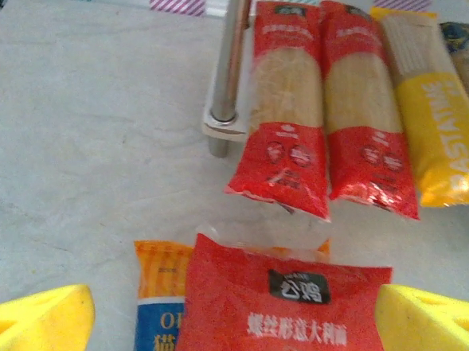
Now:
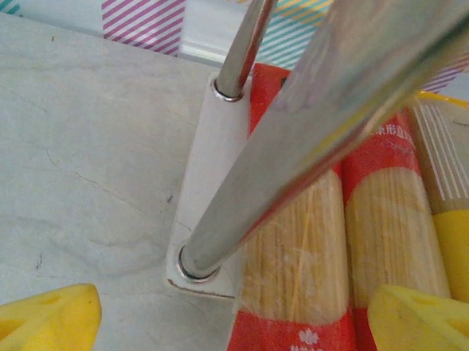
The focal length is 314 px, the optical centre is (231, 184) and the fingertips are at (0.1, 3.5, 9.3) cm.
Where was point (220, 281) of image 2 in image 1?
[237, 124]
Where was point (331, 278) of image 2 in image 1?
[305, 105]
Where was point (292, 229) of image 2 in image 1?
[279, 83]
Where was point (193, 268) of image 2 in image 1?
[220, 116]
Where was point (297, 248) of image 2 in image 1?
[282, 91]
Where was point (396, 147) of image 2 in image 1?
[361, 40]
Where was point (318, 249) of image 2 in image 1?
[297, 91]
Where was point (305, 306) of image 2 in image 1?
[286, 114]
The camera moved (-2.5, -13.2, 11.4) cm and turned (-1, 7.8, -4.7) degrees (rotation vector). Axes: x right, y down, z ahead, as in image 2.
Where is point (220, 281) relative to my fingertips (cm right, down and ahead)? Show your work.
Same point in image 1: (237, 124)
Lens distortion: small
Without the rotation = (237, 124) rotated by (1, -7.8, 4.7) degrees = (199, 117)
Shift in y = 117 - 281 = -164 px
Pixels from centre = 117 - 184 = -67 px
Depth = (focal length × move down - pixels from centre × move ahead) / shift = (314 × (-13.2) - (-67) × 11.4) / (-164) = (-4144.8 - (-763.8)) / (-164) = -3381 / (-164) = 20.6 cm
Right of the camera = (x - centre x) × depth / focal length = (220 - 231) × 20.6 / 314 = -0.7 cm
Down from the camera = (y - centre y) × depth / focal length = (281 - 184) × 20.6 / 314 = 6.4 cm
Offset = (right, down, depth) - fingertips = (-0.7, 6.4, 20.6) - (0.1, 3.5, 9.3) = (-0.8, 2.9, 11.3) cm
Would the fingertips close on that exact spot? no
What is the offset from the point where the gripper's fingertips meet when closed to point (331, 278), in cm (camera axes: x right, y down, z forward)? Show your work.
Same point in image 1: (305, 105)
Lens distortion: small
Without the rotation = (305, 105) rotated by (1, -7.8, 4.7) degrees = (268, 106)
Shift in y = 106 - 278 = -172 px
Pixels from centre = 106 - 184 = -78 px
Depth = (focal length × move down - pixels from centre × move ahead) / shift = (314 × (-13.2) - (-78) × 11.4) / (-172) = (-4144.8 - (-889.2)) / (-172) = -3255.6 / (-172) = 18.9 cm
Right of the camera = (x - centre x) × depth / focal length = (331 - 231) × 18.9 / 314 = 6.0 cm
Down from the camera = (y - centre y) × depth / focal length = (278 - 184) × 18.9 / 314 = 5.7 cm
Offset = (right, down, depth) - fingertips = (6.0, 5.7, 18.9) - (0.1, 3.5, 9.3) = (5.9, 2.2, 9.6) cm
Would the fingertips close on that exact spot? no
